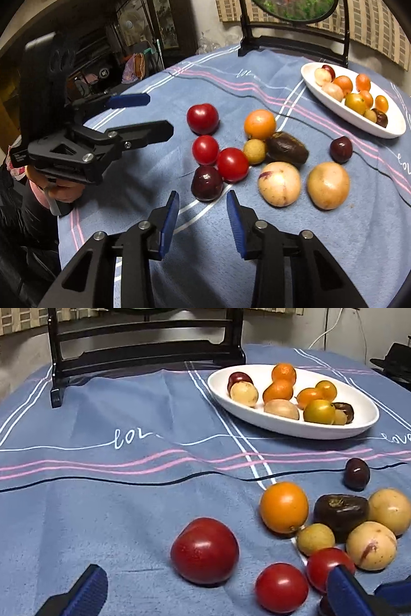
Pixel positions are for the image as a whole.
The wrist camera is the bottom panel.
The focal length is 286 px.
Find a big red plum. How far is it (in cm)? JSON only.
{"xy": [205, 550], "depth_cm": 15.9}
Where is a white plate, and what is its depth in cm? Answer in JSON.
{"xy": [360, 427], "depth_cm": 29.8}
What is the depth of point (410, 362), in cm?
104.2
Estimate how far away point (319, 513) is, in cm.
20.4
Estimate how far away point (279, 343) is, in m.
1.154
